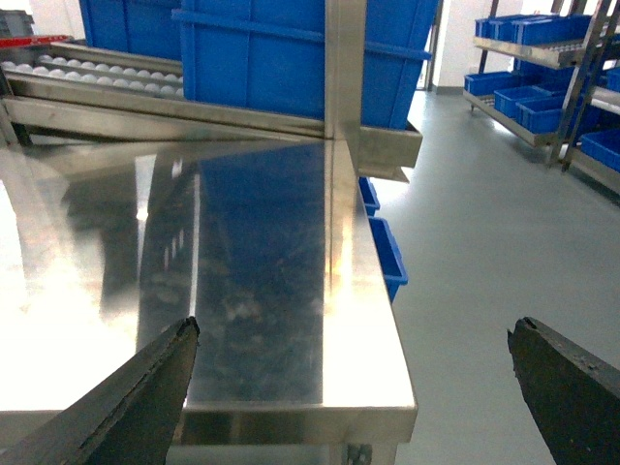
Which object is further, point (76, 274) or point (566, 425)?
point (76, 274)

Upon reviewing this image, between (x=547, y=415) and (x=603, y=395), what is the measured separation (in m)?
0.021

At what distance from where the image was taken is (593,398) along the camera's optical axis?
0.073 m

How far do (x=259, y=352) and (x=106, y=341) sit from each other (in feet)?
0.372

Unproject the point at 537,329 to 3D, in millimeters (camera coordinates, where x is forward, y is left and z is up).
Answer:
(90, -51, -21)

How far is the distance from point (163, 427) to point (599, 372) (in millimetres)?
91

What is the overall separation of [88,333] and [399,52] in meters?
0.673

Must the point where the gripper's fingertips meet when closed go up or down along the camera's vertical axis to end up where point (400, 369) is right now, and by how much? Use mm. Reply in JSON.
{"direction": "down", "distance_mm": 64}

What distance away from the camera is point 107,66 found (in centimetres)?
106.1

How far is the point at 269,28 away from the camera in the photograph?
68.9 cm

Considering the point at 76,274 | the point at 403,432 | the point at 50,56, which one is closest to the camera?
the point at 403,432

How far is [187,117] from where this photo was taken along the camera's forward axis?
740mm

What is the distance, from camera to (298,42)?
708 millimetres

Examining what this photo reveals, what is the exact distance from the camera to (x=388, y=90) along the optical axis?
0.752 meters

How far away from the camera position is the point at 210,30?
704mm

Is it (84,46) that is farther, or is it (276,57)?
(84,46)

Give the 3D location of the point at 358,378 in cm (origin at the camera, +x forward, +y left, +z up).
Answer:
(25.5, -2.7, -9.1)

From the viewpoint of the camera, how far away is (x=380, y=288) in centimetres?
34.1

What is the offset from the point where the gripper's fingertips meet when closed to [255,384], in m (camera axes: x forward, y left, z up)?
(0.150, 0.050, -0.070)

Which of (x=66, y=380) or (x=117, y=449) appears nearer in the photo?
(x=117, y=449)

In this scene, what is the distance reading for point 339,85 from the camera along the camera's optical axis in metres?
0.665

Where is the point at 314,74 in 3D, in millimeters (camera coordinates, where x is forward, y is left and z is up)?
(736, 8, 320)

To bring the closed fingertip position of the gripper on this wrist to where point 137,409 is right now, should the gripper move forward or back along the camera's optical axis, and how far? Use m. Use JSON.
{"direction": "back", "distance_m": 0.026}

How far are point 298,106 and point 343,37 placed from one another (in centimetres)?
17.9

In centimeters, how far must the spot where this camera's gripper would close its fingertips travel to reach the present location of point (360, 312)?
21.6

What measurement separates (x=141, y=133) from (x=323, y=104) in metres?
0.350

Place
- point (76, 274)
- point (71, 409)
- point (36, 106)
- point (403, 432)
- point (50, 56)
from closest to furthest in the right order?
point (71, 409) < point (403, 432) < point (76, 274) < point (36, 106) < point (50, 56)
